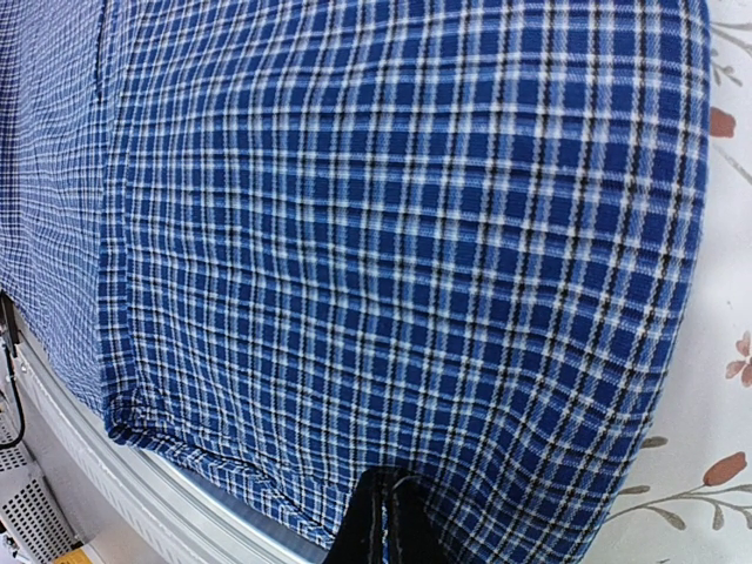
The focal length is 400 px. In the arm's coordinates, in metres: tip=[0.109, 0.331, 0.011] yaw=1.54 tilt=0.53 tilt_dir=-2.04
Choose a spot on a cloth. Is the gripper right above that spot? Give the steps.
Cloth: at (401, 229)
Going straight down, the gripper lands at: (383, 484)
Offset right in the image ≈ 0.005 m
Offset up in the image ≈ 0.063 m
Image right, in the arm's axes = (cos(yaw), sin(yaw)) = (cos(1.54), sin(1.54)) = (0.031, 1.000)
Image up, in the arm's axes = (-sin(yaw), cos(yaw)) = (-1.000, 0.031)
Move = offset right × image right + offset up × image up = 0.005 × (0.031, 1.000) + 0.063 × (-1.000, 0.031) = (-0.063, 0.007) m
New position = tip + move = (0.109, 0.331) + (-0.063, 0.007) = (0.046, 0.338) m
Distance to move = √((-0.063)² + 0.007²) = 0.063 m
Lined up (within 0.02 m)? 0.063 ≥ 0.02, so no
